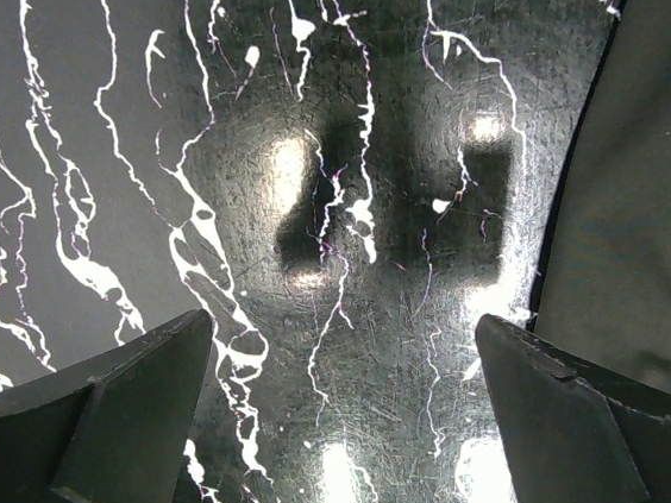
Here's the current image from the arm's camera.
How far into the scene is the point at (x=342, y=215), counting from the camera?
18.8 cm
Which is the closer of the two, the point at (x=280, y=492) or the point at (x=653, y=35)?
the point at (x=653, y=35)
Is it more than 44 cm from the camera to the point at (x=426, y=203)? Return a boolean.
false
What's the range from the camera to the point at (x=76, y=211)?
20.6 cm
